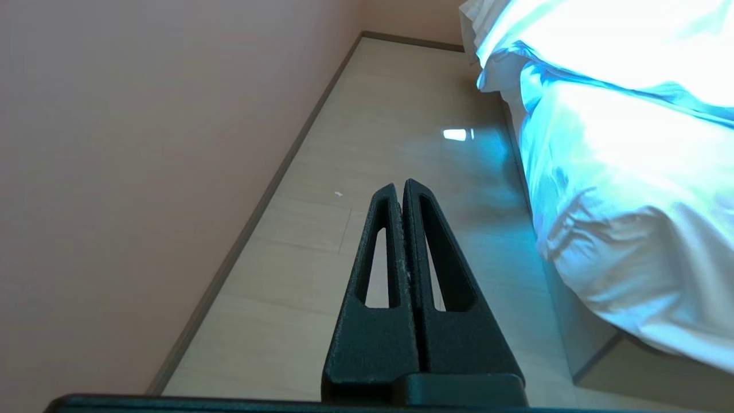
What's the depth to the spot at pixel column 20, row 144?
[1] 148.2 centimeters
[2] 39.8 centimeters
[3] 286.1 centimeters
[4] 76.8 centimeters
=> [2] 39.8 centimeters
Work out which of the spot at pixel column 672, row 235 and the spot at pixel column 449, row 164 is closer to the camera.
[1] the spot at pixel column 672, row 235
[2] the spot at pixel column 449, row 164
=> [1] the spot at pixel column 672, row 235
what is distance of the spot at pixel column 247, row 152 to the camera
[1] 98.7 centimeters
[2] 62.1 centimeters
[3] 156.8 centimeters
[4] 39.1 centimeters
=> [1] 98.7 centimeters
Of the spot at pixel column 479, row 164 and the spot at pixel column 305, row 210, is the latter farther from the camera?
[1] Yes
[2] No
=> [2] No
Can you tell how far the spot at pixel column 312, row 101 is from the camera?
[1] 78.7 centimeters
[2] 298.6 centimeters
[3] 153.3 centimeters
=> [3] 153.3 centimeters
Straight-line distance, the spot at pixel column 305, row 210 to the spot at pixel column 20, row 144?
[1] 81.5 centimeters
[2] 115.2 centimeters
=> [1] 81.5 centimeters
